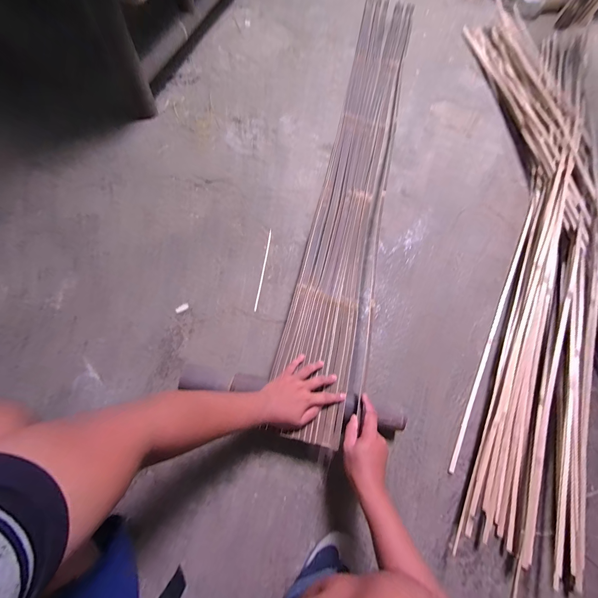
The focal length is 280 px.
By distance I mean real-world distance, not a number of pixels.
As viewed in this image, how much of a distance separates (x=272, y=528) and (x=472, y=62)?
1785mm

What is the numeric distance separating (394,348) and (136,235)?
30.77 inches

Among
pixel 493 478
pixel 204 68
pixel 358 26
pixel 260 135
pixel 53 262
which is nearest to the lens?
pixel 493 478

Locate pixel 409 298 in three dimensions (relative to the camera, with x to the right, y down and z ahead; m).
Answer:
(0.308, -0.001, 0.794)

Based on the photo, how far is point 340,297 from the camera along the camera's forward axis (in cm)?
71.7

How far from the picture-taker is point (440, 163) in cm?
98.5

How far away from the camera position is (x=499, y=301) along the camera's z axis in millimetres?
784

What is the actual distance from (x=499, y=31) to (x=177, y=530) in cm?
216.8

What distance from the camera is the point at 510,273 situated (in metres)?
0.813

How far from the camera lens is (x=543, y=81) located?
3.795 ft

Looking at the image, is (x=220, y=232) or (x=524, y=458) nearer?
(x=524, y=458)

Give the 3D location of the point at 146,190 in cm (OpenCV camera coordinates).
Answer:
(-47.3, -33.5, 87.9)

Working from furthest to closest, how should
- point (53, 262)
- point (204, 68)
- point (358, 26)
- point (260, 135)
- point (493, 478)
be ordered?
1. point (358, 26)
2. point (204, 68)
3. point (260, 135)
4. point (53, 262)
5. point (493, 478)

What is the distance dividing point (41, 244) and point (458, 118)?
1.462 m

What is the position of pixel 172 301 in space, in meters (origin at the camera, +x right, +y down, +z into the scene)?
(-0.326, 0.005, 0.733)

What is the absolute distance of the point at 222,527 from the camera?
1.829 feet

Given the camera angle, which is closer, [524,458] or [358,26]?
[524,458]

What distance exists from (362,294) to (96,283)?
70.5cm

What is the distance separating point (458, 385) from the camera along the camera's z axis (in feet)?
2.311

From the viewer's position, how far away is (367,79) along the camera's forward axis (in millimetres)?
1164

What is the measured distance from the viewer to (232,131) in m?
1.000

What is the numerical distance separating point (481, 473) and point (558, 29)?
1949 millimetres
